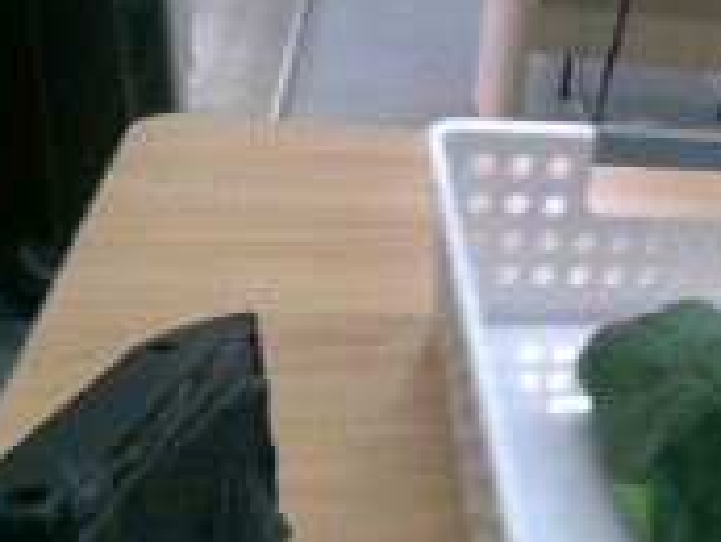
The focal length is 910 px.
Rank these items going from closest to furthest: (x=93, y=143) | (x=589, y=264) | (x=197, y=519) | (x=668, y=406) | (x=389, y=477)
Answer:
(x=197, y=519)
(x=668, y=406)
(x=389, y=477)
(x=589, y=264)
(x=93, y=143)

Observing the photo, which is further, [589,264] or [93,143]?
[93,143]

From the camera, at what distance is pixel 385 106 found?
7.187 ft

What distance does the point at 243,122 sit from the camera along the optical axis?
1.691 feet

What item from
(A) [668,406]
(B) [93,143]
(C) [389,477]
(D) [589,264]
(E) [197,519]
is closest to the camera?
(E) [197,519]

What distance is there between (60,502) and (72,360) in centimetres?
29.1

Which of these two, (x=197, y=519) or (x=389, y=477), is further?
(x=389, y=477)

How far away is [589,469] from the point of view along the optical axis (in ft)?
0.98

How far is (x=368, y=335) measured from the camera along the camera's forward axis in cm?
36.2

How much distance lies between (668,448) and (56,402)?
20.4cm

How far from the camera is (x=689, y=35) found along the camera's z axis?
1565 millimetres

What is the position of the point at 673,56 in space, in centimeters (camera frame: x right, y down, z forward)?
(56.6, -39.2, 159.3)

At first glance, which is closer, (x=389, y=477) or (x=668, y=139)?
(x=389, y=477)

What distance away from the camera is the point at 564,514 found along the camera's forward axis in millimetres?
281

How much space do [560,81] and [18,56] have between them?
4.168ft

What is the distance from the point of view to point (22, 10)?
125.3cm

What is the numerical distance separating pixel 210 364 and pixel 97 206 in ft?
1.19

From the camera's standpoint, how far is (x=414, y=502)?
11.41 inches

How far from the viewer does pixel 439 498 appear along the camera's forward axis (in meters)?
0.29

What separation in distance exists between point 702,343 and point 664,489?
48 millimetres

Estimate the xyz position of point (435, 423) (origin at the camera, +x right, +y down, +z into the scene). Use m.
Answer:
(0.027, 0.054, 0.319)

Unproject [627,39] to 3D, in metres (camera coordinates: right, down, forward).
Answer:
(0.477, -0.415, 1.589)

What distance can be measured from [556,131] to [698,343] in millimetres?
106
